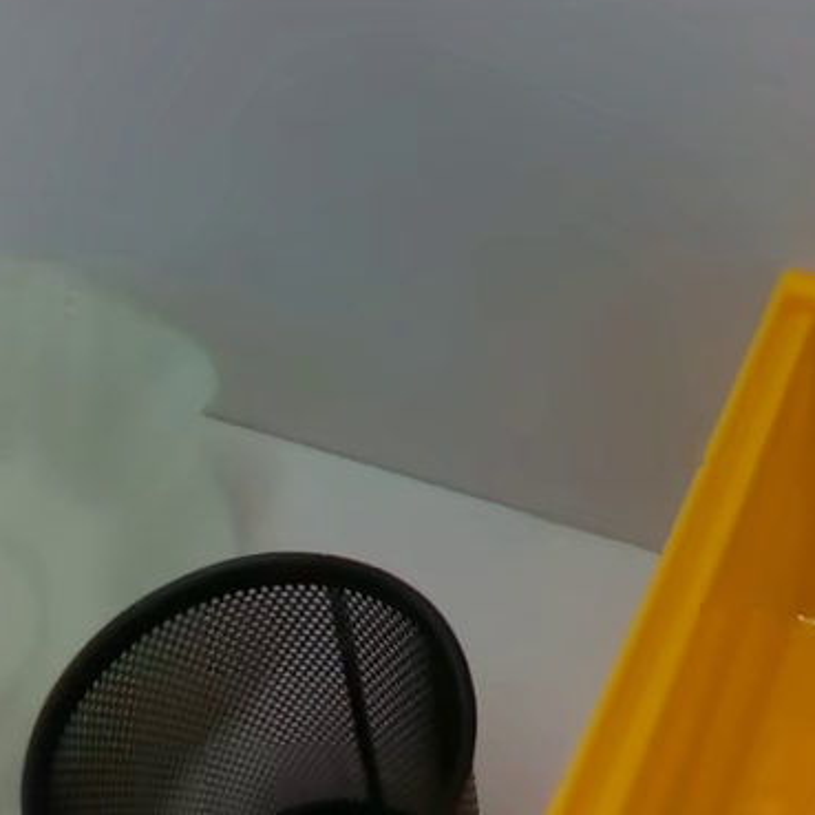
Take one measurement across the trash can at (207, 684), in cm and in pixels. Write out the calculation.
Actual span ≈ 7.7 cm
Endpoints: (58, 684), (471, 684)
Apparent span = 471 - 58 = 413 px
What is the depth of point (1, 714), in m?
0.362
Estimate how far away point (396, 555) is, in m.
0.404
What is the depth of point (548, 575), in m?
0.397
